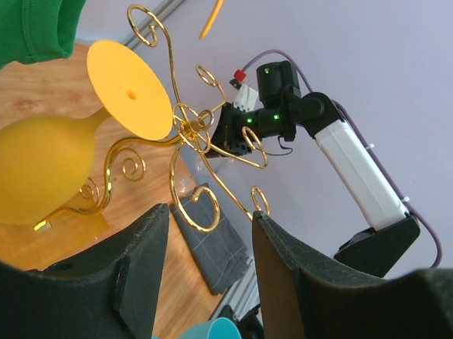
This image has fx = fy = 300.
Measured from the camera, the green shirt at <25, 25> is 22 centimetres away.
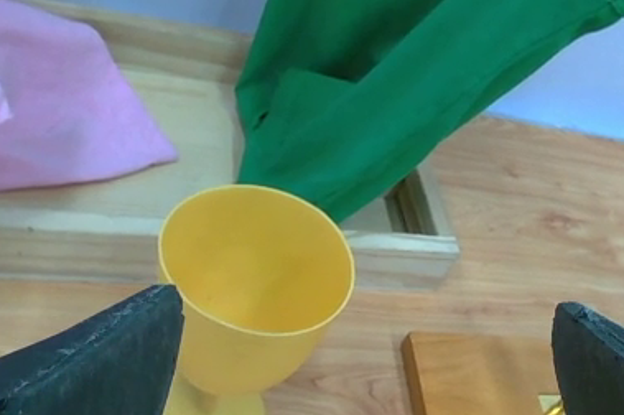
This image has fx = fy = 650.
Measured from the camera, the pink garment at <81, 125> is 48 centimetres away.
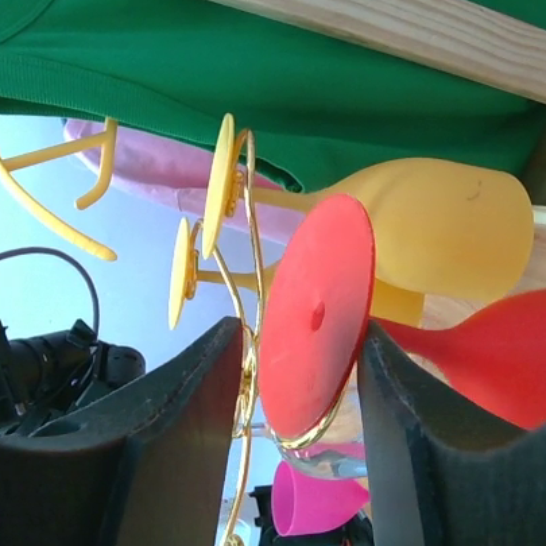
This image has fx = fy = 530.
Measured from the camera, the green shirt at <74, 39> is 29 centimetres away.
